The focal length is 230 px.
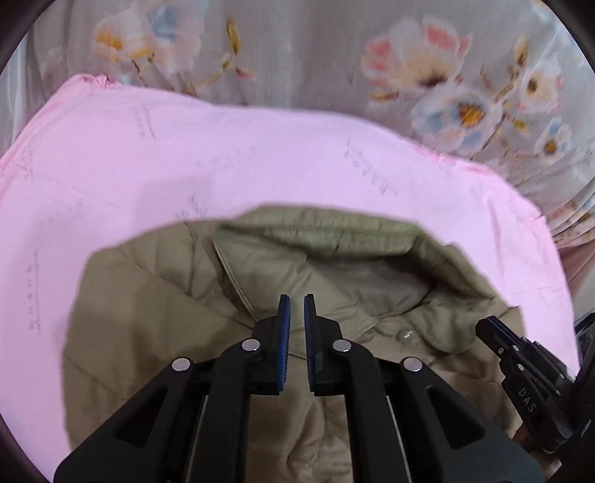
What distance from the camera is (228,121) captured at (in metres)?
0.316

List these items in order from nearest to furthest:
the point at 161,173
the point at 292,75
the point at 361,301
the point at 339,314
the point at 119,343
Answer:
the point at 119,343 < the point at 339,314 < the point at 361,301 < the point at 161,173 < the point at 292,75

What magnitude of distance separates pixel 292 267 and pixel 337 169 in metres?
0.182

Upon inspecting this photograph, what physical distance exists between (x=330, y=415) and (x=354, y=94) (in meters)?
0.448

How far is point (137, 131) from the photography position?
23.4 cm

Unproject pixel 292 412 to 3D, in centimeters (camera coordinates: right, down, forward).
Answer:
(-0.3, 10.3, 10.8)

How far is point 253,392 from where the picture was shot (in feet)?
0.211

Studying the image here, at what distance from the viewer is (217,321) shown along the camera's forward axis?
13.5cm

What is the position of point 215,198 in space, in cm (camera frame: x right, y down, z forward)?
(-8.9, -4.7, 23.5)

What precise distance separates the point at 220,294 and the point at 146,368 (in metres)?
0.075

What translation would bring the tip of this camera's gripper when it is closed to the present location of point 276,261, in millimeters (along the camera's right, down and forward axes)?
(-14, -21, 31)

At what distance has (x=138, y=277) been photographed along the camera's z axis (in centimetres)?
13.1

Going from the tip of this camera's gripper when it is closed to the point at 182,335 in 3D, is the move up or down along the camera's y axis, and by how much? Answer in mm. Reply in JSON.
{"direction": "down", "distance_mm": 24}

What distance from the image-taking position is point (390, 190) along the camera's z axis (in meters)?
0.295

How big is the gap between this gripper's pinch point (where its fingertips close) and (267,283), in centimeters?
3.1

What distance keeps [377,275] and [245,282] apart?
0.117 m

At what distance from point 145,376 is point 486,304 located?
30.6cm

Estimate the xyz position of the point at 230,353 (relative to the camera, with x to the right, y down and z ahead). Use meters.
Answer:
(-0.023, 0.039, 0.070)

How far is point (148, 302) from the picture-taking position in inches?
4.86

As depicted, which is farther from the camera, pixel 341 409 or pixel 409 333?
pixel 409 333

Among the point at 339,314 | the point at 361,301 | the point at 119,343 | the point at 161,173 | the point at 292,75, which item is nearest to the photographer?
the point at 119,343

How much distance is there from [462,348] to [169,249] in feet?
0.894

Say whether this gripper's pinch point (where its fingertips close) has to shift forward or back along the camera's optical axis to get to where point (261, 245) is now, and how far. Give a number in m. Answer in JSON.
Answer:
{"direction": "forward", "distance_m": 0.034}

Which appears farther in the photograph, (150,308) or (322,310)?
(322,310)

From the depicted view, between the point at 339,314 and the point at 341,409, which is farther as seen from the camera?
the point at 339,314

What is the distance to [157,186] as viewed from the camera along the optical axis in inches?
8.60

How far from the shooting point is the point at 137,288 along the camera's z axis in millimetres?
125
